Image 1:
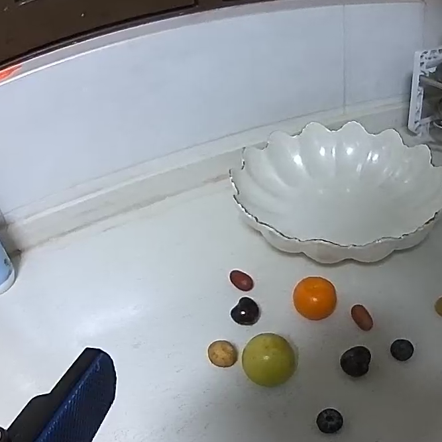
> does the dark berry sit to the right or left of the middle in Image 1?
Right.
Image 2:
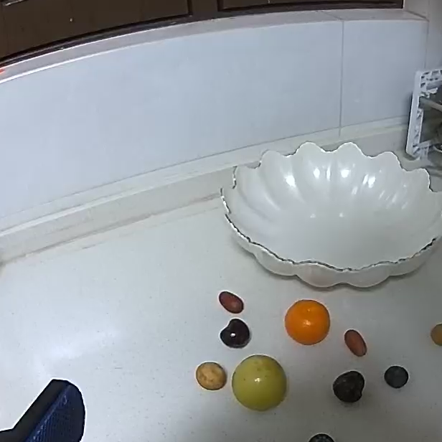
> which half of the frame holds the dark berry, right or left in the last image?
Right.
